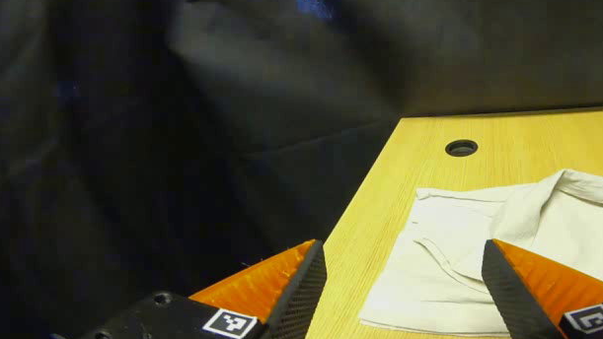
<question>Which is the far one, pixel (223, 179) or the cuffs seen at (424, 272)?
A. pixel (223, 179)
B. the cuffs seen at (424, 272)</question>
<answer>A</answer>
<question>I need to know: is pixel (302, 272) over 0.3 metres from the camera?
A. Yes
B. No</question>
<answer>B</answer>
